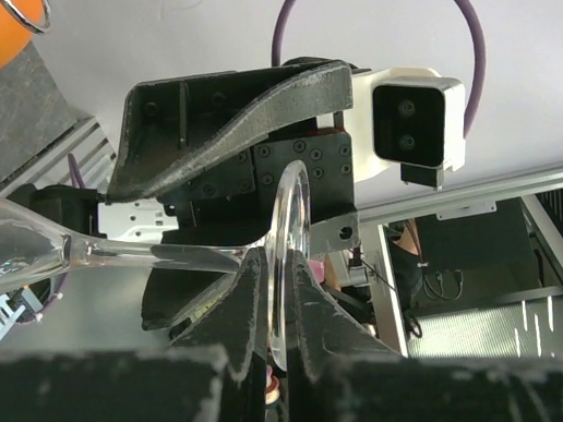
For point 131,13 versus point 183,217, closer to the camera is point 183,217.
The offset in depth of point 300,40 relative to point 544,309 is -363.4 centimeters.
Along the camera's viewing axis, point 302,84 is 20.4 centimeters out.
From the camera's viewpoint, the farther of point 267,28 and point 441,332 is point 441,332.
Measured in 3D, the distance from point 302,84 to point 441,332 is 468.0 centimeters.
